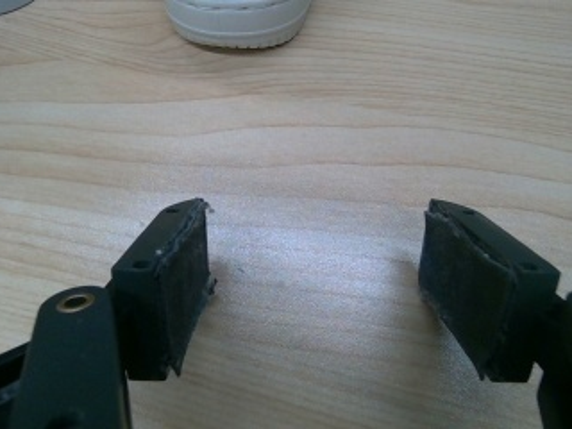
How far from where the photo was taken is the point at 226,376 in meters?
0.095

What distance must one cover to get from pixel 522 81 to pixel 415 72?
0.040 metres

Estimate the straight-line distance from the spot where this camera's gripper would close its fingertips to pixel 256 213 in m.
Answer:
0.019

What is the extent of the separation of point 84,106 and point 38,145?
0.021 m

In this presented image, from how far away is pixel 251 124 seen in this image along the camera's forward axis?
0.134 m

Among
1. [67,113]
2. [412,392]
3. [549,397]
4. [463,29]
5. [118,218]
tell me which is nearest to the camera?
[549,397]

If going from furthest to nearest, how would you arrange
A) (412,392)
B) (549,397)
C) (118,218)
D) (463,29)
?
(463,29)
(118,218)
(412,392)
(549,397)

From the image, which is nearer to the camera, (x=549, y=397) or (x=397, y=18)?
(x=549, y=397)

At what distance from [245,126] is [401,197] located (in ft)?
0.187

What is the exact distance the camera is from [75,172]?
0.406 feet

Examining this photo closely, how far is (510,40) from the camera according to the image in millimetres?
157

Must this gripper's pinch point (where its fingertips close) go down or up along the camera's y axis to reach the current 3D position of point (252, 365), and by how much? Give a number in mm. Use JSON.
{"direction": "down", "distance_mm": 31}

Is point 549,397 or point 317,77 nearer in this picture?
point 549,397

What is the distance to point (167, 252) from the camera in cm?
6.5

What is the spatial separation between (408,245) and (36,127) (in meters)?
0.129

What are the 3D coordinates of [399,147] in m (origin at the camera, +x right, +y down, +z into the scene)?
(0.038, -0.022, 0.130)

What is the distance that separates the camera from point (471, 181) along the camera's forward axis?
0.406 feet

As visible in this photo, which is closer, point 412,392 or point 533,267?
point 533,267

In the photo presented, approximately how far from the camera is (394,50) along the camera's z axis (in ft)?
0.503

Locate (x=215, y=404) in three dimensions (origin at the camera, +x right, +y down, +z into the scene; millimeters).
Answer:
(-17, 45, 92)

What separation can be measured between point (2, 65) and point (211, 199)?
0.105 metres

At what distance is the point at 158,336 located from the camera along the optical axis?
0.062 meters

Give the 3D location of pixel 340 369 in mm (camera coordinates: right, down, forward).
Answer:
(13, 38, 96)

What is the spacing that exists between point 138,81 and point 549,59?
0.522 feet

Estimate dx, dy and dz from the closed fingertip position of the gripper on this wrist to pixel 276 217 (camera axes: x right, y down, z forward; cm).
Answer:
(-1.1, -0.6, 0.4)

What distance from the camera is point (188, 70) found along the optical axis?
14.7cm

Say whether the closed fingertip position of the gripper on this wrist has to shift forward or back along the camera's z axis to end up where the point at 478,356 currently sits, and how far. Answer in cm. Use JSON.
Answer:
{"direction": "back", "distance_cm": 4.0}
